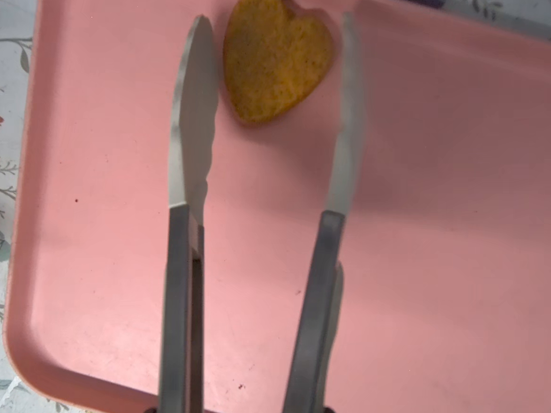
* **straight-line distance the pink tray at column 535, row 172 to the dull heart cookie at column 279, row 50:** 13.5 centimetres
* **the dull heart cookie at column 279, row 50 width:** 4.6 centimetres
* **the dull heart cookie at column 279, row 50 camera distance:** 14.2 centimetres
